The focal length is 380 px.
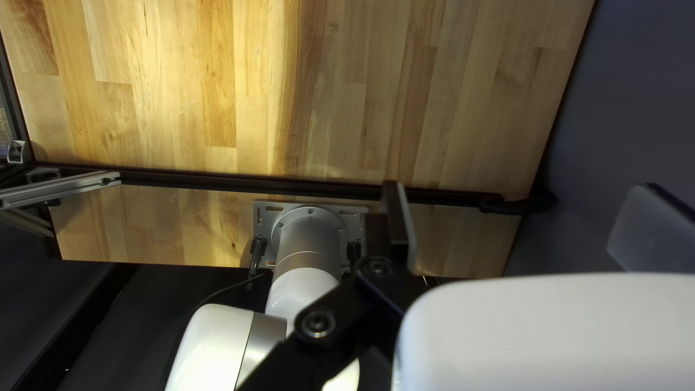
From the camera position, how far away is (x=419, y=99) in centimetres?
56.2

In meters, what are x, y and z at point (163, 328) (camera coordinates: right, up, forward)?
(-0.413, -0.291, 0.863)

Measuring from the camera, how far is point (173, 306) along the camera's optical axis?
0.92 m

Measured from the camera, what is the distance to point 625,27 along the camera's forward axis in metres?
0.48

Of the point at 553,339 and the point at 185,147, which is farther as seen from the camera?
the point at 185,147

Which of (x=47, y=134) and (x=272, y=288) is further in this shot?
(x=47, y=134)

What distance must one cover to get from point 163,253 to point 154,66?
0.30 m

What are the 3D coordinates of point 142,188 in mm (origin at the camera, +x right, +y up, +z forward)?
(-316, 18, 592)

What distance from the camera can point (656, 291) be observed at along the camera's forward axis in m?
0.07

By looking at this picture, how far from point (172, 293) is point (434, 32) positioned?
84.6cm

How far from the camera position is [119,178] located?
1.845ft

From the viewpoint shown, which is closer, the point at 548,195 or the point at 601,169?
the point at 601,169

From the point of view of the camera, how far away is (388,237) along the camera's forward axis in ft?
0.36

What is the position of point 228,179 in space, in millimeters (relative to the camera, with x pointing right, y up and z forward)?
(-180, 32, 583)

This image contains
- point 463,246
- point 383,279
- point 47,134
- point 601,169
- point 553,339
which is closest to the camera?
point 553,339

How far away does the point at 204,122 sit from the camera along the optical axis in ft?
1.82

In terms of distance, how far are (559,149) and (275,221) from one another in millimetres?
455

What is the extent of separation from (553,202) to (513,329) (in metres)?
0.59

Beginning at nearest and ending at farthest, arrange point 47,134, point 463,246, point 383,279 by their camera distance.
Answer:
point 383,279
point 47,134
point 463,246

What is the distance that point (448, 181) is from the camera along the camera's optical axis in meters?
0.62

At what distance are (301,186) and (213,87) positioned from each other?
190mm

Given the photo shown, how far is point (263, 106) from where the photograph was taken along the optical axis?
1.808 ft

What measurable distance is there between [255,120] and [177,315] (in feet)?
1.90
